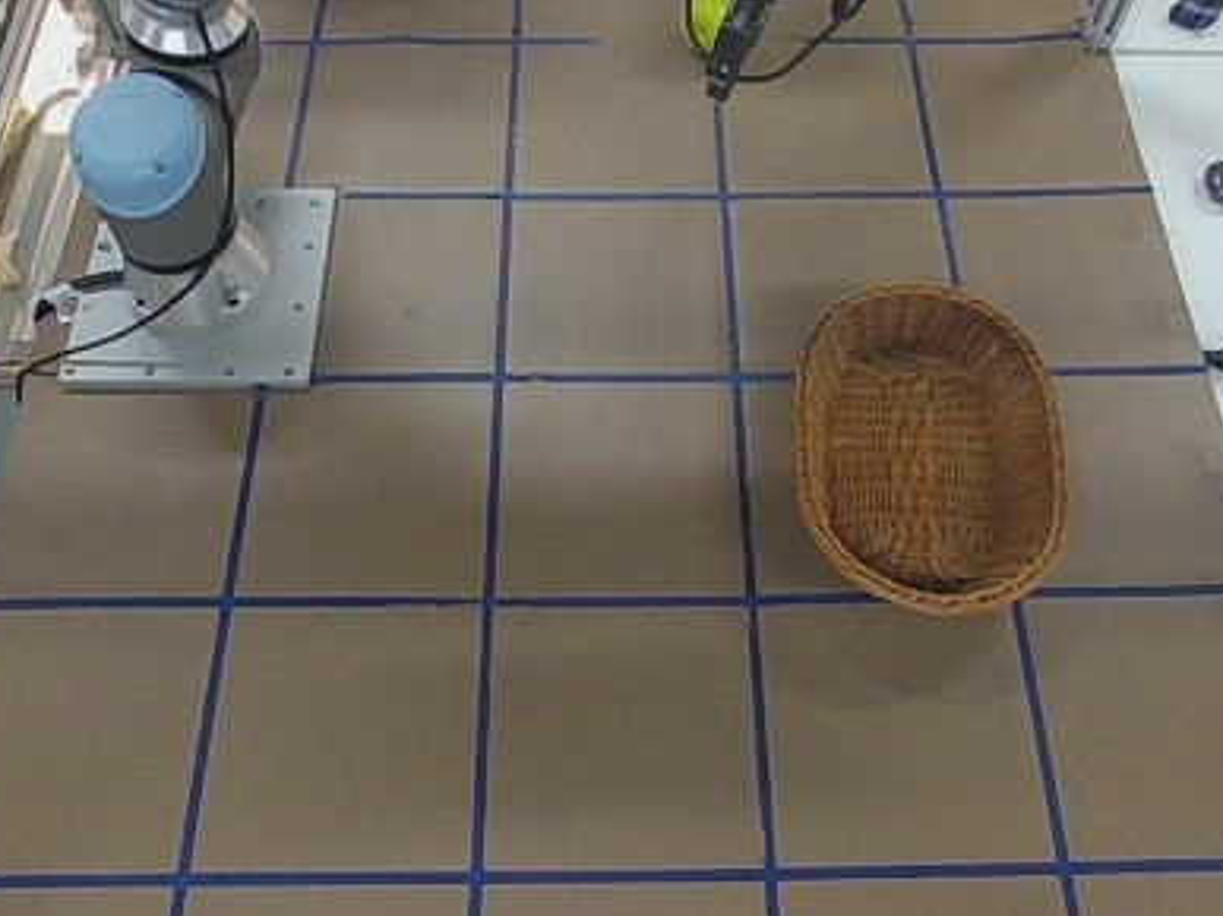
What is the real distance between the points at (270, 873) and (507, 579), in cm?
31.4
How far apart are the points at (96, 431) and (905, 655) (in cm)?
80.4
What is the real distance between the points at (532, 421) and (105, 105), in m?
0.480
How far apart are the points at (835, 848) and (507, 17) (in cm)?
103.3
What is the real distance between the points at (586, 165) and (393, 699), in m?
0.635
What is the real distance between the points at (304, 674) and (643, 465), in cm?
36.6
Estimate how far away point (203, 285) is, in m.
1.146
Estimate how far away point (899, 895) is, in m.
0.936
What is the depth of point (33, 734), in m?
1.004
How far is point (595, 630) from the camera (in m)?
1.052
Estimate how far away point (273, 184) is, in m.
1.303
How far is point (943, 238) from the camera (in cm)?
126.2
